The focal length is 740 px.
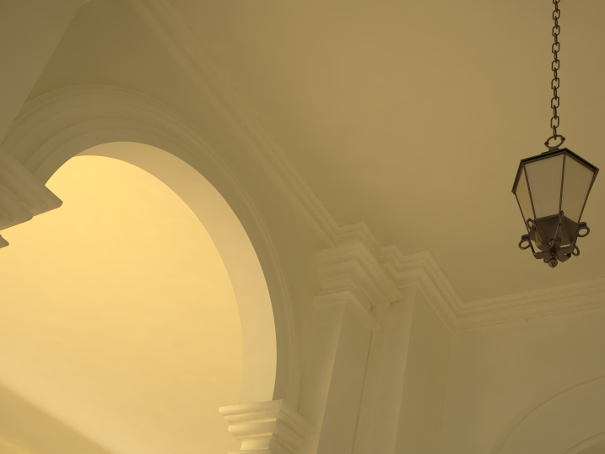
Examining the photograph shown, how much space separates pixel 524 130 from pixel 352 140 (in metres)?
1.54

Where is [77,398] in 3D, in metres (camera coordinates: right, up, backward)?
(-4.00, -3.03, -12.93)

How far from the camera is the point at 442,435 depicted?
7.74 meters

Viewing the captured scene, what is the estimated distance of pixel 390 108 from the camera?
668cm

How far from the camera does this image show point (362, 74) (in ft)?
21.2

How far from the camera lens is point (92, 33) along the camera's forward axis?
5675 mm

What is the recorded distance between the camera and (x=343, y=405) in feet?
22.3

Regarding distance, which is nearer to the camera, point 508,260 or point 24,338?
point 508,260

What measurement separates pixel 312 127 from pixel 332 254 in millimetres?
1334

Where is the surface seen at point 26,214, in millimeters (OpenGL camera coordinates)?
(-1643, 63, -4527)

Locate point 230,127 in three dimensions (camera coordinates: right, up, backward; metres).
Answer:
(-0.64, 0.87, -6.90)

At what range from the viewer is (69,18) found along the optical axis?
16.5ft

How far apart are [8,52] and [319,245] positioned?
12.9 ft

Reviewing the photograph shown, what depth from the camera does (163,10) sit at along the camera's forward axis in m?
6.31

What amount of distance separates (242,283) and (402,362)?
1896mm

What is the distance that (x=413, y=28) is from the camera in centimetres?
605

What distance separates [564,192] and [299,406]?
11.5 feet

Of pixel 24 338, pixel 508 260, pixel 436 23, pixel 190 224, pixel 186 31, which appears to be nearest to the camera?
pixel 436 23

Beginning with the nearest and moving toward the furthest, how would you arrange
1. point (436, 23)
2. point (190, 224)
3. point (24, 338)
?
1. point (436, 23)
2. point (190, 224)
3. point (24, 338)

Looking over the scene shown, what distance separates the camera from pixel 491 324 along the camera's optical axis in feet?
27.3

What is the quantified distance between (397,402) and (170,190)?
132 inches

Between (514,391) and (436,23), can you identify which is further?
(514,391)

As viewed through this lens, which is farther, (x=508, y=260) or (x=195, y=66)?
(x=508, y=260)
